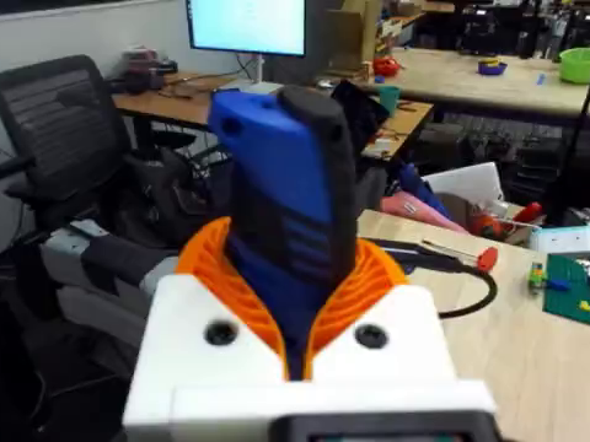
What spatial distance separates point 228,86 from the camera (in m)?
2.034

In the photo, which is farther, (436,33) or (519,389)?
(436,33)

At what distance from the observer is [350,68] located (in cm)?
225.0

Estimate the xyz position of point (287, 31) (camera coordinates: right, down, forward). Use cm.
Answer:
(-3.2, -74.7, 175.4)

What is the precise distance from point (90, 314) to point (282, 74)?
1851 mm

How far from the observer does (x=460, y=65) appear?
237.0 cm

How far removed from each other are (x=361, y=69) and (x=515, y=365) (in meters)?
1.846

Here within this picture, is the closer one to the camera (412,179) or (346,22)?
(412,179)

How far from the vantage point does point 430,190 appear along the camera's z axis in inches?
40.56

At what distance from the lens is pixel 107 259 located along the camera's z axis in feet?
1.458

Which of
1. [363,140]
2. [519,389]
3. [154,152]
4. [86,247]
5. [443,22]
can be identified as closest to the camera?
[86,247]

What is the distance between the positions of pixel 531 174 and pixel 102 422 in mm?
2355

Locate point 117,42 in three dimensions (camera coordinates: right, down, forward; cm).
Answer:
(-91.9, -92.7, 228.4)

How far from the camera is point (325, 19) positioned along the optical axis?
2128mm

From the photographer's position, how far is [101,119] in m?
1.775

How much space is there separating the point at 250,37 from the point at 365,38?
0.631 m

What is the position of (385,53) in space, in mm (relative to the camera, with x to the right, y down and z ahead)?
(507, -946, 2532)

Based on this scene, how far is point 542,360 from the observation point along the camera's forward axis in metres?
0.597

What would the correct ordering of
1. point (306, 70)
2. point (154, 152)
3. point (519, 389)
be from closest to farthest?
point (519, 389), point (154, 152), point (306, 70)

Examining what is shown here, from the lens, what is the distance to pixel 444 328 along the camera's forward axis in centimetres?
64.7

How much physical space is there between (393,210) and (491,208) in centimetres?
24.6

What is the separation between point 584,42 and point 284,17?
1.513m

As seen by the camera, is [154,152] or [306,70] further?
[306,70]
